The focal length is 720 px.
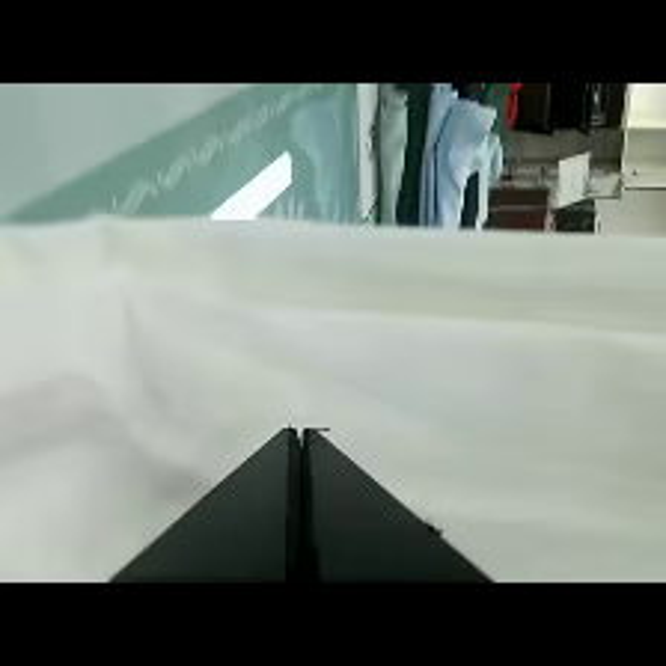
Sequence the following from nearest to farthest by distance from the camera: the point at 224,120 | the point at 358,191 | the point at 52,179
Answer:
the point at 52,179 → the point at 224,120 → the point at 358,191

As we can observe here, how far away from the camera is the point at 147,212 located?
12.17 inches

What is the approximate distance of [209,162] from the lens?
35.6 cm

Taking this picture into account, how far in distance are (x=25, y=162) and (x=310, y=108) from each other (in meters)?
0.287

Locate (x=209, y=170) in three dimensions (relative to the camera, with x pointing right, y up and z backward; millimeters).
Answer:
(-50, 87, -358)

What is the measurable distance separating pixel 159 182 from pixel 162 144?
0.017 metres

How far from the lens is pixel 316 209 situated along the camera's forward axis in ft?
1.710

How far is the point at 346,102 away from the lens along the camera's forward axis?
56.2cm

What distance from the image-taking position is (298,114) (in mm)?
464

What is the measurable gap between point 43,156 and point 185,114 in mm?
100

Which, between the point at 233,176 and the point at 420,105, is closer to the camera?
the point at 233,176

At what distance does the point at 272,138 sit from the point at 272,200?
0.122 feet

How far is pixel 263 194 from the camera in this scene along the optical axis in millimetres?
425

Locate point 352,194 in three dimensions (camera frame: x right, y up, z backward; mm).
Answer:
(36, 128, -608)

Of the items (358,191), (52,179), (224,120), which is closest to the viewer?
(52,179)

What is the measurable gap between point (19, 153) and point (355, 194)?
41.2cm

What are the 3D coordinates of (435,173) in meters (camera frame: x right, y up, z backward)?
(0.119, 0.162, -0.677)

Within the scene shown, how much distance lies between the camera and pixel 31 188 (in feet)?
0.786

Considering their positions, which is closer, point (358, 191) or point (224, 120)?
point (224, 120)

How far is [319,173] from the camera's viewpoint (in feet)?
1.704

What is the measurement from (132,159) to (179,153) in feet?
0.126

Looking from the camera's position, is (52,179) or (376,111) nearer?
(52,179)

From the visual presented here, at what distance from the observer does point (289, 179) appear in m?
0.463
